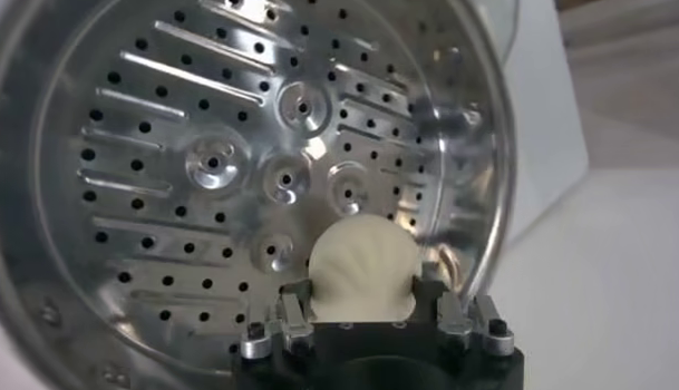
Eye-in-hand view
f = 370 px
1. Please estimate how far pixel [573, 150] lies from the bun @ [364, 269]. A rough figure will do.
58cm
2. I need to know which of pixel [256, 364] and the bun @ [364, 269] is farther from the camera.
The bun @ [364, 269]
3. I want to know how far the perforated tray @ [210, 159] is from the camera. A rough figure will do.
24cm
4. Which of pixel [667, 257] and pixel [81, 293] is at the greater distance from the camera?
Pixel [667, 257]
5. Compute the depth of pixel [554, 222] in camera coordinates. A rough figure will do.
60cm
